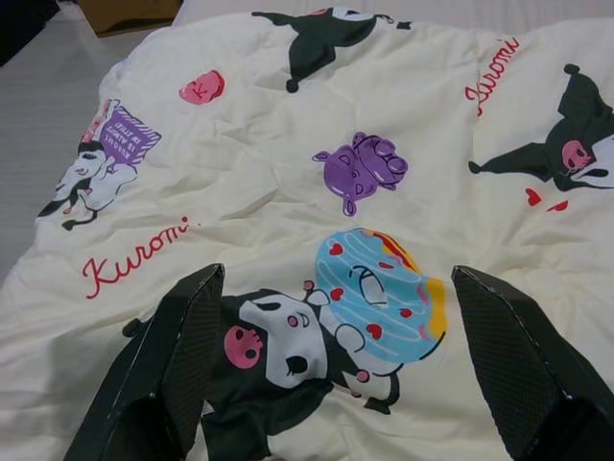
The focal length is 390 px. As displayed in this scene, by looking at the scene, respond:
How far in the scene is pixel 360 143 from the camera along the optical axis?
1.610 ft

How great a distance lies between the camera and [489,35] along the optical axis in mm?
585

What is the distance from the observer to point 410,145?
488 millimetres

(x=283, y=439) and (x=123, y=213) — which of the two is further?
(x=123, y=213)

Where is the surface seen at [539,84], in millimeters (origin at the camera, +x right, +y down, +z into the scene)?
(308, -188, 518)

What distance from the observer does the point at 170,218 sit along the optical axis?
0.459 metres

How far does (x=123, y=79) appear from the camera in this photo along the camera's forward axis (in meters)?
0.638

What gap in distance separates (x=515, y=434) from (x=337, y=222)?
36.0cm

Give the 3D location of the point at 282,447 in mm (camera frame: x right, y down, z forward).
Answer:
(-20, 183, 325)

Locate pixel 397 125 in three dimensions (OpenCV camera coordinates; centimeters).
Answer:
(11.6, -12.9, 50.5)

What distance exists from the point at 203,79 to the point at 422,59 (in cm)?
32.2

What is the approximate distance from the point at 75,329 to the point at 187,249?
0.447 feet

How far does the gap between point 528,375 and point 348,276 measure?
11.28 inches

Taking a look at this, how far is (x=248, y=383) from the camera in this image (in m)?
0.343

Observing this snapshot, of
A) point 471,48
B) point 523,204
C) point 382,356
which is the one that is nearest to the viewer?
point 382,356

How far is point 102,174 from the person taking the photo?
0.517 metres

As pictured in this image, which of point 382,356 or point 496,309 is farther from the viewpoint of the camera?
point 382,356

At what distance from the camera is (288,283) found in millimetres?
373

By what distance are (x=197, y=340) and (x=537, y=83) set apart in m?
0.586

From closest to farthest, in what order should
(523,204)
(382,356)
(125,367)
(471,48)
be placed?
1. (125,367)
2. (382,356)
3. (523,204)
4. (471,48)

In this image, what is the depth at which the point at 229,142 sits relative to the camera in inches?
20.23

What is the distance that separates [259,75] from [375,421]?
0.472 meters

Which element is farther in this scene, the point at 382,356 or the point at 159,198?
the point at 159,198
